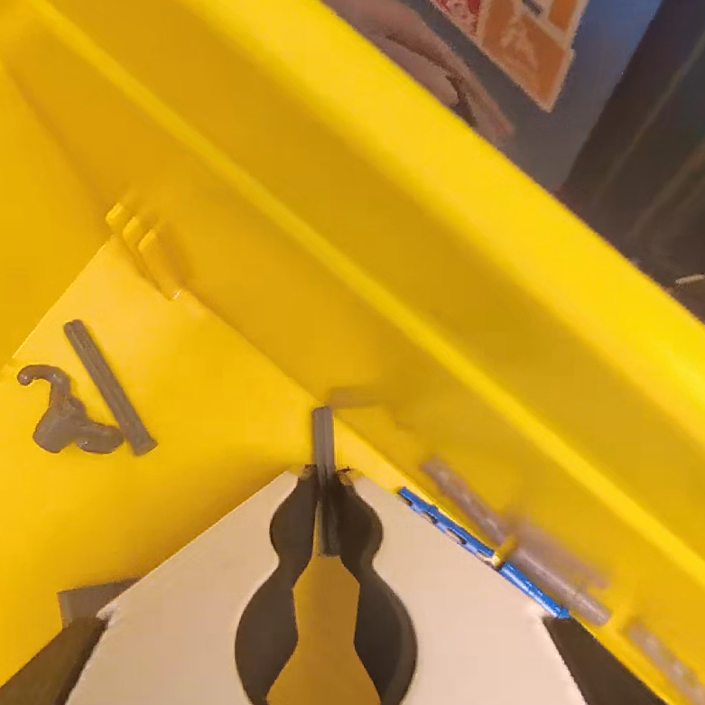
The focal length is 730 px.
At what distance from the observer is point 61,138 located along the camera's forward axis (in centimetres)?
13.3

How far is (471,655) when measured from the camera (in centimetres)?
8.2

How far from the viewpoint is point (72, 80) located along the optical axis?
0.340ft

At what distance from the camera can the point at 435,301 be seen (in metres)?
0.08

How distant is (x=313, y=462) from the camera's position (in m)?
0.15

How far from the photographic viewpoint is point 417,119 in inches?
2.44

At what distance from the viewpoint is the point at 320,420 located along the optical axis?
6.00 inches

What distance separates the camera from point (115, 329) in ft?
0.53
